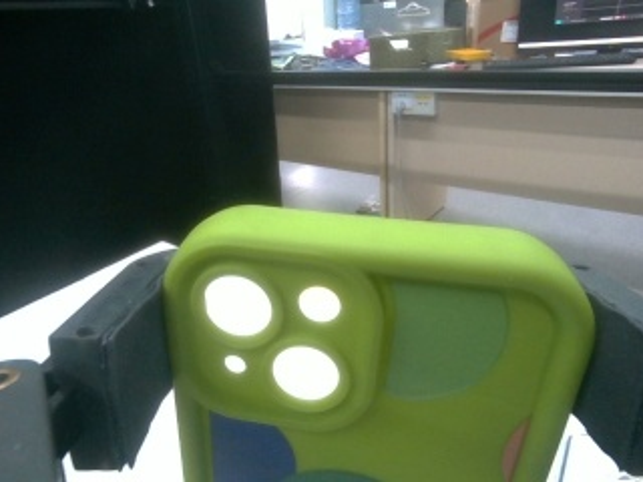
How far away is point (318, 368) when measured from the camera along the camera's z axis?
82 mm

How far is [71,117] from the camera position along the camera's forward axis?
3.961ft

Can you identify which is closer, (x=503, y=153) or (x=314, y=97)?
(x=503, y=153)

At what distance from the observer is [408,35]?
1.678 m

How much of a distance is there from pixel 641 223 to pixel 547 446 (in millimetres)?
2407

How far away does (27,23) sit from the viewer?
108.3 centimetres

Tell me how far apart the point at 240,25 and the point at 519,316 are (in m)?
1.475

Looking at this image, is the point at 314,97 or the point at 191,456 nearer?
the point at 191,456

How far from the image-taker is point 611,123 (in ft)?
4.300

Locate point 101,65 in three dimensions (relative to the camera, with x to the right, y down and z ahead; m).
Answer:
(-0.642, -0.513, 1.254)

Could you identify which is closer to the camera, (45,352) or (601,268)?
(45,352)

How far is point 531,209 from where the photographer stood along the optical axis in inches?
87.64

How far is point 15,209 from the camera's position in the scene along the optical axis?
1137 millimetres

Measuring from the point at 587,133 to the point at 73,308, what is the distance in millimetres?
1465

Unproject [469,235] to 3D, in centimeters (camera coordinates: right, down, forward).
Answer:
(2.7, -0.1, 8.0)

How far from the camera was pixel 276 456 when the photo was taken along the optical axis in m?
0.090

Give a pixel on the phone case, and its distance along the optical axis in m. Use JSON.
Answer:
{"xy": [378, 352], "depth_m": 0.079}

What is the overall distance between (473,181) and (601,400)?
1667 mm
